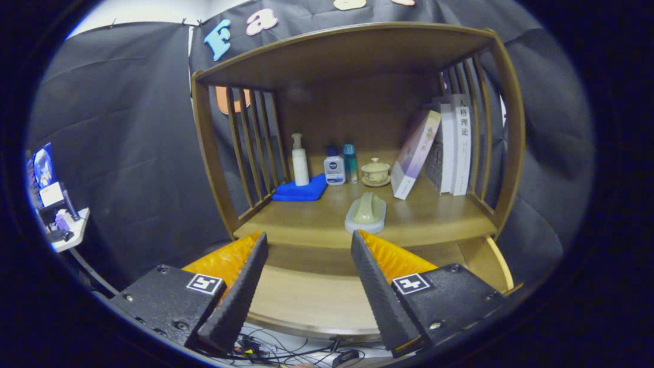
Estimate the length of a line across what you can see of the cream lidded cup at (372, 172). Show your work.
True size ≈ 8.6 cm
Endpoints: (360, 173), (390, 171)
Apparent size = sqrt((390 - 360)^2 + (173 - 171)^2) = 30 px
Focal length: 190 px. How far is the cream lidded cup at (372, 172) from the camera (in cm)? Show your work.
Distance = focal length * true size / apparent size = 190 * 8.6 / 30 = 54.5 cm
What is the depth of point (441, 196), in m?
0.376
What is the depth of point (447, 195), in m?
0.376
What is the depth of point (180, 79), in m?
0.922
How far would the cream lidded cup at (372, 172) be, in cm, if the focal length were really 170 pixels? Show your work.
Distance = focal length * true size / apparent size = 170 * 8.6 / 30 = 48.7 cm
